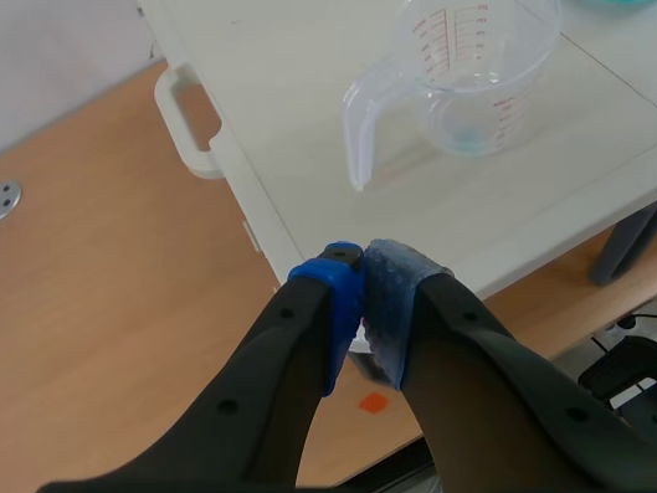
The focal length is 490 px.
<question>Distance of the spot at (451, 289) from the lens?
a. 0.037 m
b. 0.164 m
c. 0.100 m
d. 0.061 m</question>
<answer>c</answer>
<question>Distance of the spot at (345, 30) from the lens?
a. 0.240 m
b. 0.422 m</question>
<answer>b</answer>
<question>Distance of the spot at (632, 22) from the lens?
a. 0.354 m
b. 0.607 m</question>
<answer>a</answer>
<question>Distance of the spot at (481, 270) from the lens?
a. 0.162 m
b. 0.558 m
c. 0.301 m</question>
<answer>c</answer>
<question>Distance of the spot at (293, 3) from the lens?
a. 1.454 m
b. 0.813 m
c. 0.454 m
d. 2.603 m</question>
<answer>c</answer>
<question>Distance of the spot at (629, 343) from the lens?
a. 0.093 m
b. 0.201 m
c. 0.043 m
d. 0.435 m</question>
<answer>d</answer>
